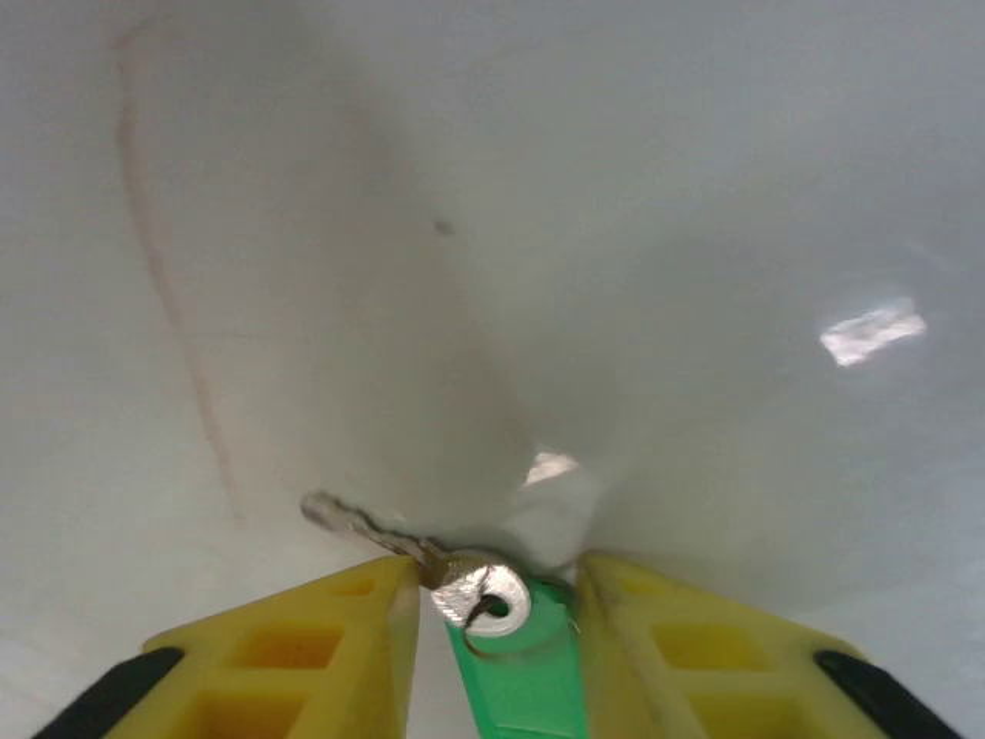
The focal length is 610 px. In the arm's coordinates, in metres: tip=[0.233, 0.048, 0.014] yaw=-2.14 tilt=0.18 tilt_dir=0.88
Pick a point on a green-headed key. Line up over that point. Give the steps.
Green-headed key: at (508, 678)
Spot straight below the gripper: (498, 585)
Offset right in the picture ≈ 0.002 m
Offset up in the picture ≈ -0.018 m
Picture right, in the arm's axes = (cos(yaw), sin(yaw)) = (cos(-2.14), sin(-2.14)) = (-0.539, -0.842)
Picture up, in the arm's axes = (-sin(yaw), cos(yaw)) = (0.842, -0.539)
Move = offset right × picture right + offset up × picture up = 0.002 × (-0.539, -0.842) + (-0.018) × (0.842, -0.539) = (-0.016, 0.008) m
Goal = tip + move = (0.233, 0.048) + (-0.016, 0.008) = (0.217, 0.056) m
Distance to move = √((-0.016)² + 0.008²) = 0.018 m
Lined up before moving (within 0.02 m)? 0.018 < 0.02, so yes
